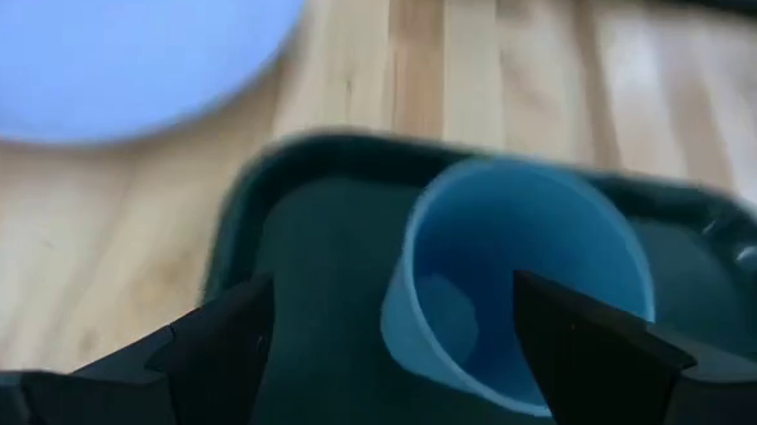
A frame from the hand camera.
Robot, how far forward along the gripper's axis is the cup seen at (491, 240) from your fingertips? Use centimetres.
About 8.1cm.
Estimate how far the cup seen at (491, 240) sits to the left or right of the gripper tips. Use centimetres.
5.3cm right.
